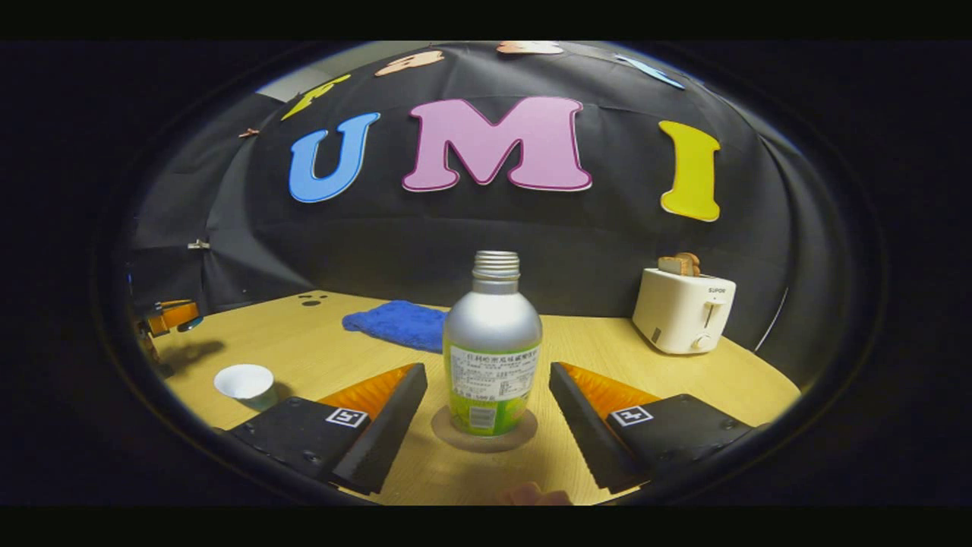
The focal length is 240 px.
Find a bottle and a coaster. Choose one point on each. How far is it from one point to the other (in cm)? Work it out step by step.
Bottle: at (492, 346), depth: about 13.1 cm
Coaster: at (486, 444), depth: about 17.0 cm
Gap in the image plane: about 12.3 cm
Depth gap = 17.0 - 13.1 = 3.9 cm
Straight-line distance = sqrt(gap in the image plane^2 + depth gap^2) = sqrt(12.3^2 + 3.9^2) = 12.9 cm
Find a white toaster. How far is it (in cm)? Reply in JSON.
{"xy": [682, 308], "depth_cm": 28.8}
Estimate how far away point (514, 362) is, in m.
0.134
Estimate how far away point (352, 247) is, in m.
0.540
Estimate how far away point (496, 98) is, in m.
0.371
